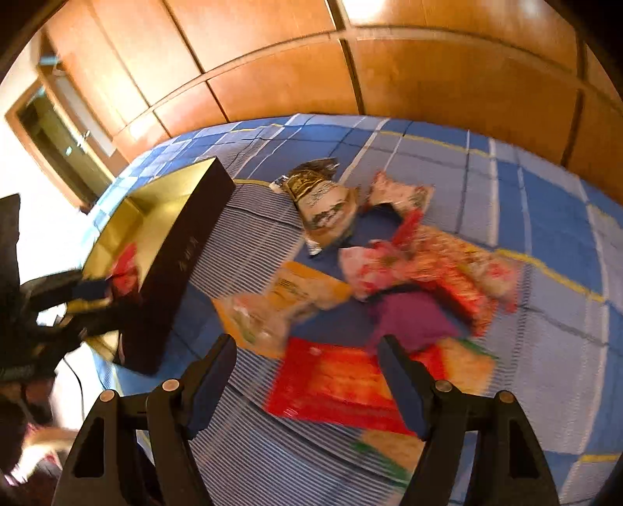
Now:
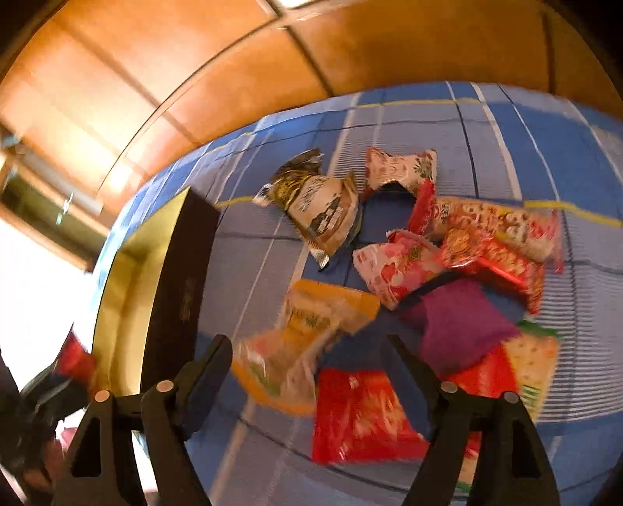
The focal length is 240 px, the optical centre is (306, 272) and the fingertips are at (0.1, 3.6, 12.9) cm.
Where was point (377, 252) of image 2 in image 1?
[360, 254]
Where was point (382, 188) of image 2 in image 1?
[379, 206]
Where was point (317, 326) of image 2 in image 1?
[297, 297]
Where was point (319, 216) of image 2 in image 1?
[322, 213]
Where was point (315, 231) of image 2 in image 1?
[315, 225]
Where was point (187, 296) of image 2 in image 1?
[188, 251]
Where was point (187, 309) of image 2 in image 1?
[185, 261]
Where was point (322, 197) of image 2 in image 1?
[329, 199]
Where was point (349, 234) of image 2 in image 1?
[342, 234]
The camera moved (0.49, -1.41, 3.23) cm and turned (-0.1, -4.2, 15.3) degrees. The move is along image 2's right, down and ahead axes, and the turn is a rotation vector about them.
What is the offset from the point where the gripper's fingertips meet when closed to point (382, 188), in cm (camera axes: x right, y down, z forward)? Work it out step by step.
In image 1: (379, 206)
Lens distortion: small
Without the rotation = (379, 206) rotated by (0.1, 4.2, -15.3) degrees = (378, 184)
Shift in x = 378 - 382 = -4 px, too small to triangulate
Depth ≈ 17.2 cm
Right of the camera ≈ 5.9 cm
Down from the camera ≈ -6.5 cm
Offset = (right, down, depth) - fingertips = (5.9, -6.5, 17.2) - (0.1, 3.6, 12.9) = (5.8, -10.1, 4.3) cm
Between the fingers? no
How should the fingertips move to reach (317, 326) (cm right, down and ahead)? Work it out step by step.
In image 1: (297, 297)
Lens distortion: small
Without the rotation = (297, 297) rotated by (0.1, 4.2, -15.3) degrees = (321, 296)
Shift in y = 296 - 326 = -30 px
Pixels from centre = 296 - 272 = 24 px
Depth = (focal length * move down - pixels from centre * move ahead) / shift = (240 * (-1.41) - 24 * 3.23) / (-30) = (-338.4 - 77.52) / (-30) = -415.92 / (-30) = 13.9 cm
Right of the camera = (x - centre x) * depth / focal length = (317 - 306) * 13.9 / 240 = 0.6 cm
Down from the camera = (y - centre y) * depth / focal length = (326 - 272) * 13.9 / 240 = 3.1 cm
Offset = (right, down, depth) - fingertips = (0.6, 3.1, 13.9) - (0.1, 3.6, 12.9) = (0.5, -0.5, 1.0) cm
Between the fingers? maybe
